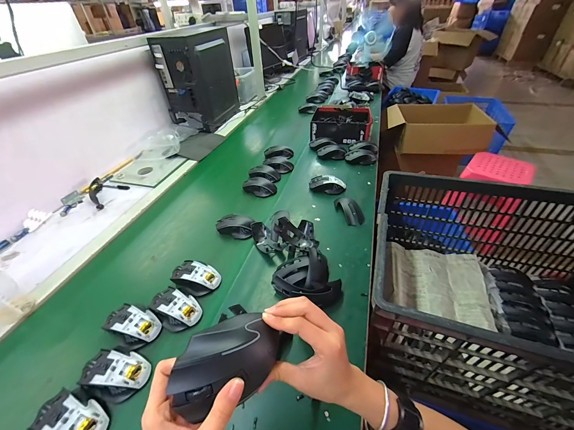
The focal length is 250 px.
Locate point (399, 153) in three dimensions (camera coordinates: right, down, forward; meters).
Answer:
(0.764, -0.420, 1.696)

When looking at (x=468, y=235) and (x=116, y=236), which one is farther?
(x=468, y=235)

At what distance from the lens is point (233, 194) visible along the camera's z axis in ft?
2.844

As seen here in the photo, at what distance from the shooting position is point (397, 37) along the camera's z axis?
86.39 inches

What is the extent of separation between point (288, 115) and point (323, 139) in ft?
1.697

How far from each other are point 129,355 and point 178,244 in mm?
310

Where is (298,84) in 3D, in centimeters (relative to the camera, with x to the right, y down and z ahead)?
(9.7, -114.4, 219.9)

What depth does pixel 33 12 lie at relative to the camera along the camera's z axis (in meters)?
0.853

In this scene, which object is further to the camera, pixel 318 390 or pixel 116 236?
pixel 116 236

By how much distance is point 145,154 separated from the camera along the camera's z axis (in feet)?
3.525

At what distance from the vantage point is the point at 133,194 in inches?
34.22

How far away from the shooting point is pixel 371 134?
1122 millimetres

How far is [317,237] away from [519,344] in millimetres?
426

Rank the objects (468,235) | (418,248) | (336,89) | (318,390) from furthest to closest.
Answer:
(336,89), (418,248), (468,235), (318,390)

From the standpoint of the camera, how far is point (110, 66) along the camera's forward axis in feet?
2.959

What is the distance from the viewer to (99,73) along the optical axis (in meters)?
0.873

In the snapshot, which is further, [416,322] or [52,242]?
[52,242]

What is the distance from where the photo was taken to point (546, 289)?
2.479 feet

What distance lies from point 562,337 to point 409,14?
7.945 ft

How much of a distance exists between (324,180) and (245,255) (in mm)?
356

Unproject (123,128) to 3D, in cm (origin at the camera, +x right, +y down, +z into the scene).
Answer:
(-66.6, -35.2, 102.3)

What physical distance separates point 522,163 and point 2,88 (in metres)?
2.124

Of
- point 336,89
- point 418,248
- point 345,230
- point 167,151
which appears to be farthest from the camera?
point 336,89
